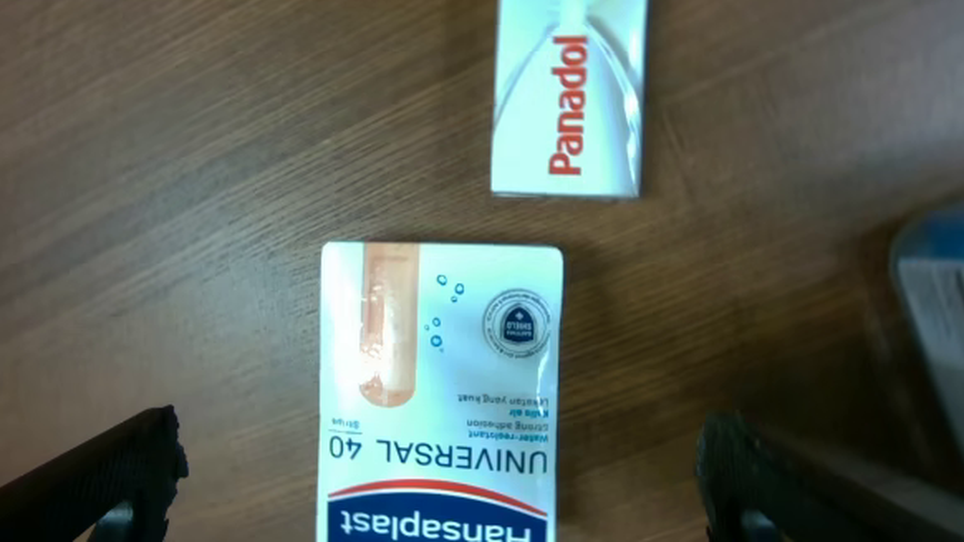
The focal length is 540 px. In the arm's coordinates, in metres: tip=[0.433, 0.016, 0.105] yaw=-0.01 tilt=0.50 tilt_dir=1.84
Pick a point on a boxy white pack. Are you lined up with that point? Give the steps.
Boxy white pack: pixel (438, 310)
Going straight down, the gripper lands at: (474, 354)
Error right in the picture ≈ -0.012 m
Error up in the picture ≈ 0.014 m
Picture right, in the arm's axes = (cos(yaw), sin(yaw)) = (cos(-0.01), sin(-0.01)) = (1.000, -0.010)
Picture up, in the arm's axes = (-sin(yaw), cos(yaw)) = (0.010, 1.000)
Move = error right × picture right + error up × picture up = -0.012 × (1.000, -0.010) + 0.014 × (0.010, 1.000) = (-0.012, 0.014) m
Target = tip + move = (0.433, 0.016) + (-0.012, 0.014) = (0.421, 0.030) m
Length of the move = √((-0.012)² + 0.014²) = 0.018 m
Lined up (within 0.02 m)? 0.018 < 0.02, so yes
